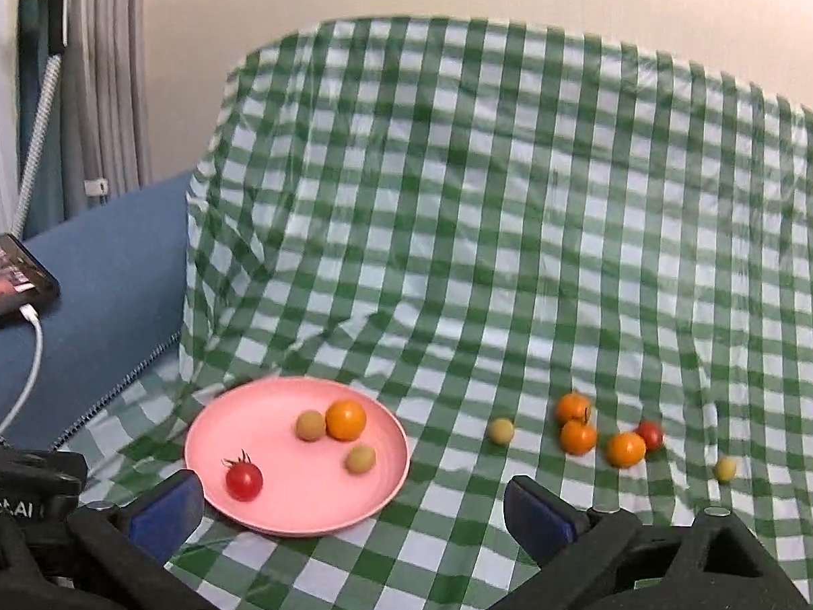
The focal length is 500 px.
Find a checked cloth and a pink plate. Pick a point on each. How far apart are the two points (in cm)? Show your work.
Checked cloth: at (495, 246), depth ~ 67.1 cm
Pink plate: at (225, 442), depth ~ 45.5 cm
Gap in the image plane ~ 39.3 cm
Depth gap = 67.1 - 45.5 = 21.6 cm
Straight-line distance = sqrt(gap in the image plane**2 + depth gap**2) = sqrt(39.3**2 + 21.6**2) = 44.8 cm
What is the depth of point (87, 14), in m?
0.650
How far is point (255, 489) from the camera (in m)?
0.403
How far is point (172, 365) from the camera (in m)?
0.527
